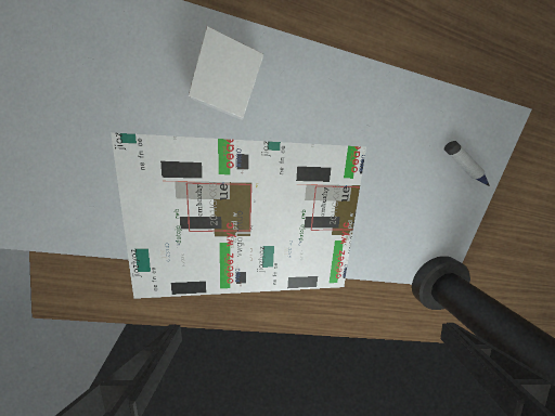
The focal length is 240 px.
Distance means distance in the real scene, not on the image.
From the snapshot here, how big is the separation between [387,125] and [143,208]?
1.042ft

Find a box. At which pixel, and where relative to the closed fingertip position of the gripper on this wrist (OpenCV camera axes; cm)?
(224, 74), offset (-6.1, -17.1, 13.2)

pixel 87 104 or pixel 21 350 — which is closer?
pixel 87 104

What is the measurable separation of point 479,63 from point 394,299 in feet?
1.150

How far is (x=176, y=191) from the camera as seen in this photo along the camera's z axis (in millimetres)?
282

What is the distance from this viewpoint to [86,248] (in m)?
0.285

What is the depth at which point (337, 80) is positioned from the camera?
27.5 centimetres

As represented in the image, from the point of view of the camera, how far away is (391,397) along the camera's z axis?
0.690 meters

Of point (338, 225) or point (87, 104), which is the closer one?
point (87, 104)

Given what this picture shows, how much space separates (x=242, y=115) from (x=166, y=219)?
15.7cm

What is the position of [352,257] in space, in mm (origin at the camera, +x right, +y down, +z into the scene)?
(112, 73, 352)

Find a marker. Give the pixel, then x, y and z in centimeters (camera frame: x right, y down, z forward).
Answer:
[466, 161], at (25.3, -6.2, 31.7)

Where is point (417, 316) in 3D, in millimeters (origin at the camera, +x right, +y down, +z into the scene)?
(244, 189, 411)

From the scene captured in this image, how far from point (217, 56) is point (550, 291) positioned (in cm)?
68.5

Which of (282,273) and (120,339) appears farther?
(120,339)

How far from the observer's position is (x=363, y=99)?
0.287 meters

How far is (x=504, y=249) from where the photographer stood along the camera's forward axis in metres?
0.398

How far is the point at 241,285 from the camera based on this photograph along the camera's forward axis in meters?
0.335

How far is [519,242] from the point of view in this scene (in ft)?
1.308
